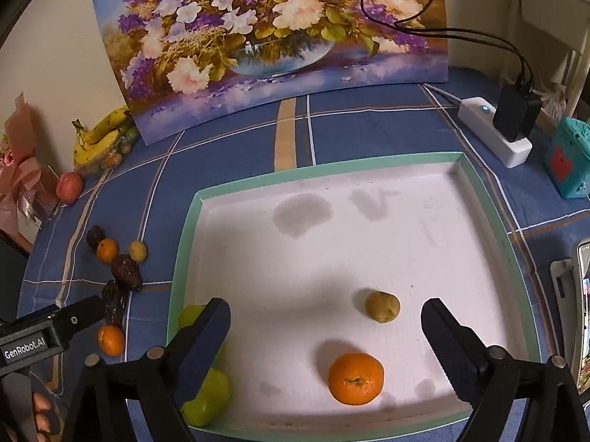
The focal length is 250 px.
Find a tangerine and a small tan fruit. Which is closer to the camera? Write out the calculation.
Tangerine: pixel (356, 378), depth ~ 13.6 cm
Small tan fruit: pixel (381, 305), depth ~ 17.0 cm
Compare the depths: 13.6 < 17.0
Answer: tangerine
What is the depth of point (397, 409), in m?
0.145
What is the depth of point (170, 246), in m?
0.251
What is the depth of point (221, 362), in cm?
18.0
